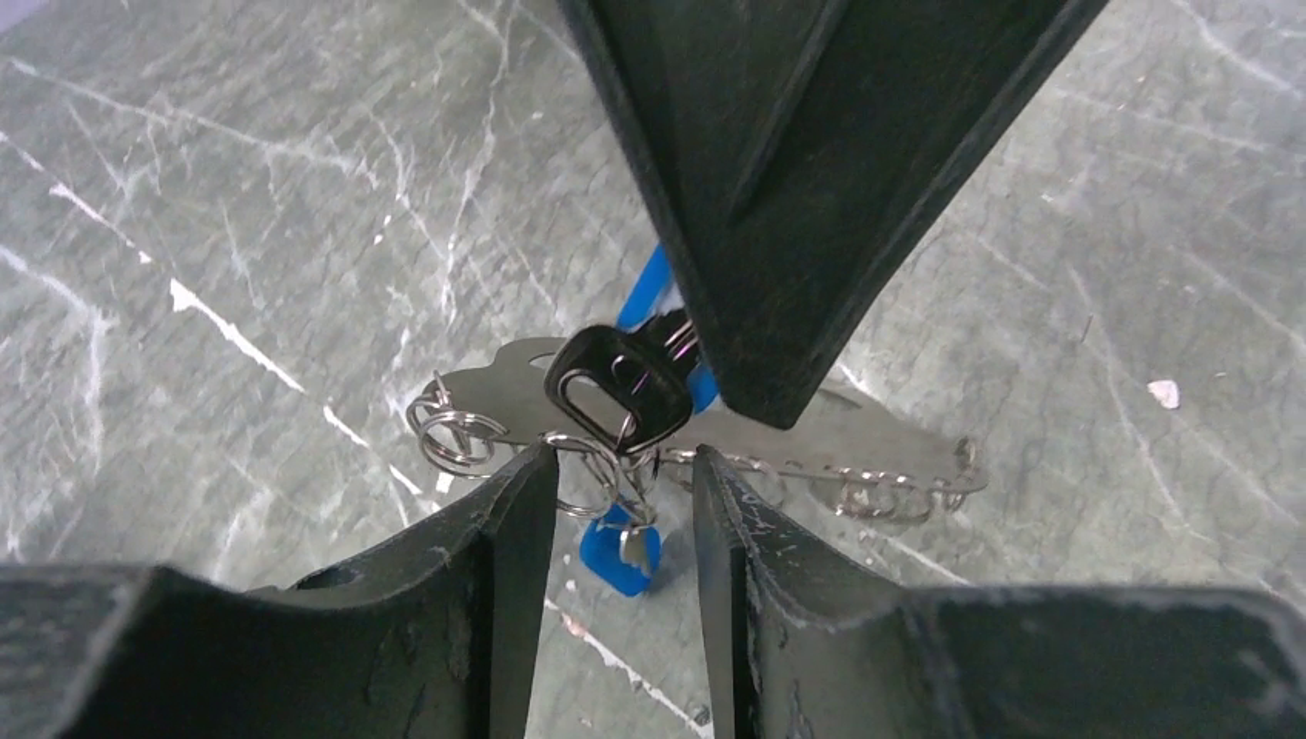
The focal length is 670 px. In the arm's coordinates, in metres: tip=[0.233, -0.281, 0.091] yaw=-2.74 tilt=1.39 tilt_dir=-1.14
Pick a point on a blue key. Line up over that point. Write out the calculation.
Blue key: at (606, 558)
Where the gripper would land: (624, 451)
Gap right in the picture ≈ -0.014 m
Gap up in the picture ≈ -0.012 m
Picture right, in the arm's axes = (cos(yaw), sin(yaw)) = (cos(-2.74), sin(-2.74)) = (-0.920, -0.391)
Picture up, in the arm's axes = (-sin(yaw), cos(yaw)) = (0.391, -0.920)
Move = gap right × picture right + gap up × picture up = -0.014 × (-0.920, -0.391) + (-0.012) × (0.391, -0.920) = (0.008, 0.017) m
Goal = tip + move = (0.233, -0.281) + (0.008, 0.017) = (0.241, -0.264) m
Distance to move = √(0.008² + 0.017²) = 0.019 m
Already lined up (within 0.02 m)? 0.019 < 0.02, so yes
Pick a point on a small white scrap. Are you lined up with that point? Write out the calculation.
Small white scrap: at (1163, 388)
Where the gripper would land: (624, 451)
Gap right in the picture ≈ 0.164 m
Gap up in the picture ≈ 0.046 m
Picture right, in the arm's axes = (cos(yaw), sin(yaw)) = (cos(-2.74), sin(-2.74)) = (-0.920, -0.391)
Picture up, in the arm's axes = (-sin(yaw), cos(yaw)) = (0.391, -0.920)
Move = gap right × picture right + gap up × picture up = 0.164 × (-0.920, -0.391) + 0.046 × (0.391, -0.920) = (-0.133, -0.106) m
Goal = tip + move = (0.233, -0.281) + (-0.133, -0.106) = (0.100, -0.387) m
Distance to move = √((-0.133)² + (-0.106)²) = 0.170 m
Lined up (within 0.02 m)? 0.170 ≥ 0.02, so no
